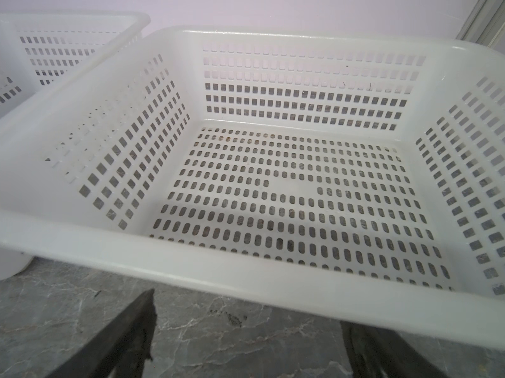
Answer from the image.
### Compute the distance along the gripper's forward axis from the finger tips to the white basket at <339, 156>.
17.7 cm in the pointing direction.

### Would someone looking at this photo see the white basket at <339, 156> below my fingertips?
No.

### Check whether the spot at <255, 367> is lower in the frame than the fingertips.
Yes.

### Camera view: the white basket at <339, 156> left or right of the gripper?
Right, that's it.

